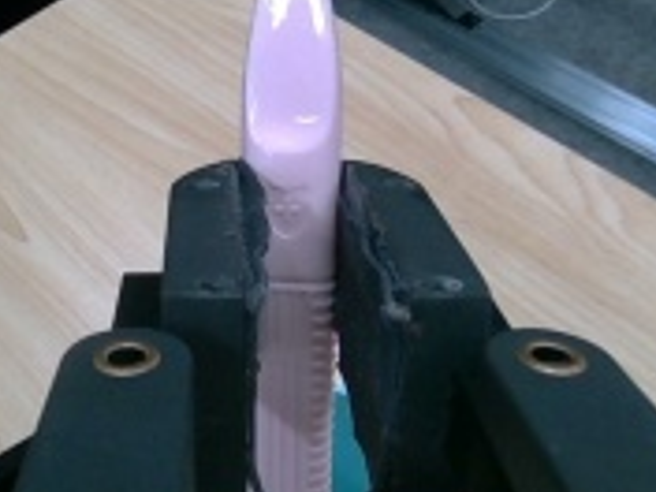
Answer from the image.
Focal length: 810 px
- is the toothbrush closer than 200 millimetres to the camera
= yes
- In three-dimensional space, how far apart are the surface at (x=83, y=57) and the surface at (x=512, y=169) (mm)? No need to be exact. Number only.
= 220
